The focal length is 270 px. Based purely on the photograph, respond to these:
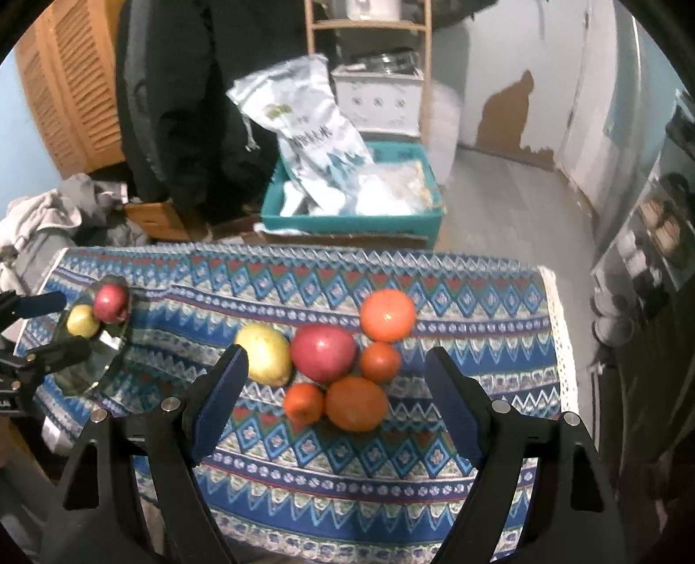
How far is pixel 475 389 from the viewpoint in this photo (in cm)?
8.1

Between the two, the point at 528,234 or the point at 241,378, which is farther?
the point at 528,234

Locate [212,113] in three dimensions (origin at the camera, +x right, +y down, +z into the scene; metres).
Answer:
(-0.300, -0.381, 0.477)

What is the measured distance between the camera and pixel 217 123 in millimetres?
515

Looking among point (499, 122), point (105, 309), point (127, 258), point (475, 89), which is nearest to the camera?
point (105, 309)

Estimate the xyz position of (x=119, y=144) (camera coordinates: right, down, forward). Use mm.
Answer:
(-729, -446, 564)

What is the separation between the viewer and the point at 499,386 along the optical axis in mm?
283

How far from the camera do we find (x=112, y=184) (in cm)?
76.0

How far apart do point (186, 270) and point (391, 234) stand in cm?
36.9

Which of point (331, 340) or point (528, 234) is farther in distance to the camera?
point (528, 234)

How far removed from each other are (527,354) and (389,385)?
0.189m

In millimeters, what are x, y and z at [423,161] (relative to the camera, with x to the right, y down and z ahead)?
(181, -283, 581)

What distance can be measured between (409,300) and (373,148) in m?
0.472

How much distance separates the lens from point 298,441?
10.48 inches

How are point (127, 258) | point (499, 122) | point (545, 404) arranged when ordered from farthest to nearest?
point (499, 122)
point (127, 258)
point (545, 404)

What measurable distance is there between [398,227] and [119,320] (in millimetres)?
526

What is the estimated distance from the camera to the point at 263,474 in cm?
23.4

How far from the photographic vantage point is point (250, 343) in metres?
0.277

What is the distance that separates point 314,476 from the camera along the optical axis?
0.236 meters

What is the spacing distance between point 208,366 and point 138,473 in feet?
0.612

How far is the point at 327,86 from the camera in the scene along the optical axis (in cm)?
48.3

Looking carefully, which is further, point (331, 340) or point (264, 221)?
point (264, 221)

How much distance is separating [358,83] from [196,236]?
78.6 cm
